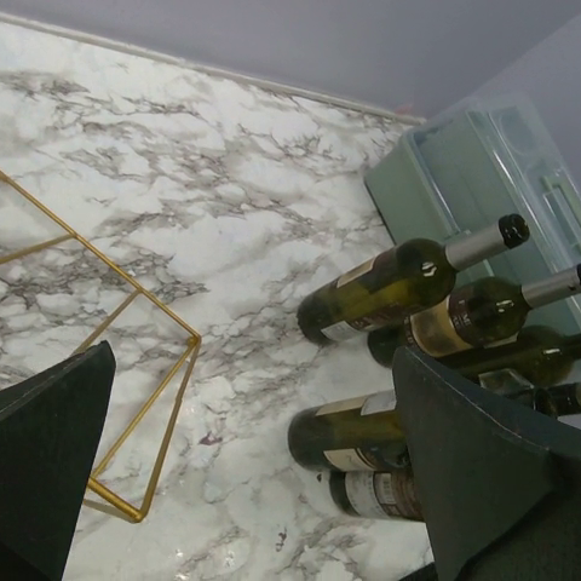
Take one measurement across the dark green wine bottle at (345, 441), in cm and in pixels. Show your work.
Physical size ≈ 7.0 cm
Endpoints: (337, 401), (352, 470)
Size in the image = √((352 − 337)² + (470 − 401)²) = 71 px
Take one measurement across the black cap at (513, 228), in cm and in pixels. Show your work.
Physical size ≈ 2.8 cm
Endpoints: (509, 214), (519, 245)
Size in the image = √((519 − 509)² + (245 − 214)²) = 33 px
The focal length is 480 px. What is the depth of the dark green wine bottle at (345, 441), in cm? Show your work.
Distance from the camera = focal length × physical size ÷ size in the image = 480 × 7.0 ÷ 71 = 47.3 cm
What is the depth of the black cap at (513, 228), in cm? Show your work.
Distance from the camera = focal length × physical size ÷ size in the image = 480 × 2.8 ÷ 33 = 40.7 cm
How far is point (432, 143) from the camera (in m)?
0.67
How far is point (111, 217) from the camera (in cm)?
52.7
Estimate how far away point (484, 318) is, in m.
0.53
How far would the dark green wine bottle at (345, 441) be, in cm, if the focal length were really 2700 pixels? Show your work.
Distance from the camera = focal length × physical size ÷ size in the image = 2700 × 7.0 ÷ 71 = 266.2 cm
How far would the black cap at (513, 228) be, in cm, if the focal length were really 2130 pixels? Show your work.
Distance from the camera = focal length × physical size ÷ size in the image = 2130 × 2.8 ÷ 33 = 180.7 cm
